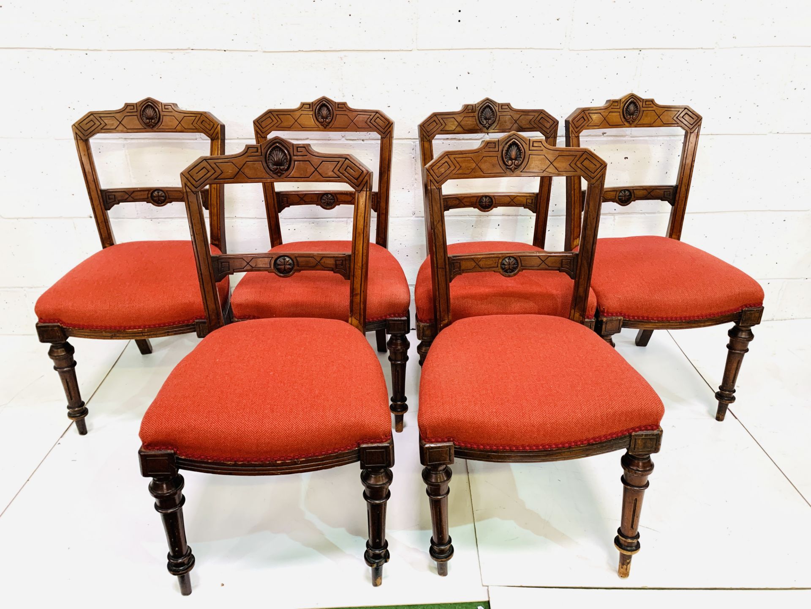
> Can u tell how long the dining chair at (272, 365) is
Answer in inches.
approximately 34.2 in
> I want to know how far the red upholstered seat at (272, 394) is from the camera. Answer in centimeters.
approximately 128.3 cm
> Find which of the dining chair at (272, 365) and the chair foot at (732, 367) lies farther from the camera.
the chair foot
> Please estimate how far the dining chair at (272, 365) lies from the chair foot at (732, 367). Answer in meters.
approximately 1.207 m
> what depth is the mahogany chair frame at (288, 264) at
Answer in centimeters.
approximately 151.2 cm
